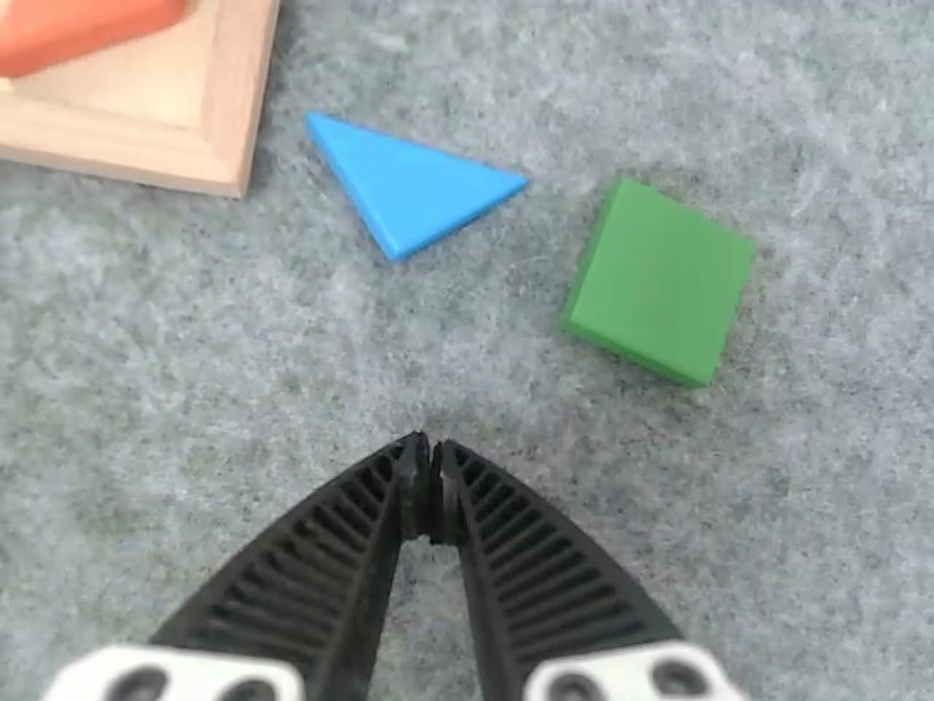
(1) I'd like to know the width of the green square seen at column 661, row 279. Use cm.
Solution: approximately 3.6 centimeters
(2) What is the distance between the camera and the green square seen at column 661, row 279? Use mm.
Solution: approximately 143 millimeters
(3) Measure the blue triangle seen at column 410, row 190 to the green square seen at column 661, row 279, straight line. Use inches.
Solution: approximately 2.2 inches
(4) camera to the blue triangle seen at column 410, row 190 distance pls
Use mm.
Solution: approximately 135 millimeters
